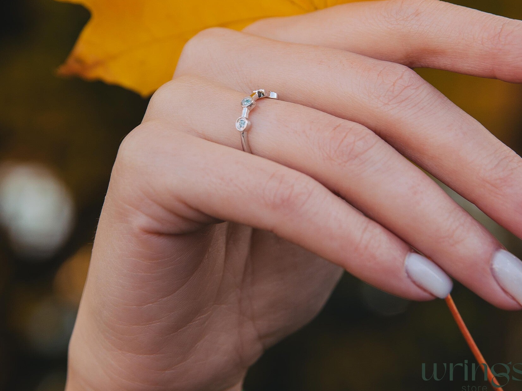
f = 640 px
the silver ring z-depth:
16.8 centimeters
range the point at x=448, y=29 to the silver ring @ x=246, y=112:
5.6 centimeters
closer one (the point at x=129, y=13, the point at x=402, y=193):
the point at x=402, y=193
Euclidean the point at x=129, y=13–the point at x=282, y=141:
7.5 centimeters
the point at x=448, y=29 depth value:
16.5 centimeters
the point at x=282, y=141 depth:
16.4 centimeters
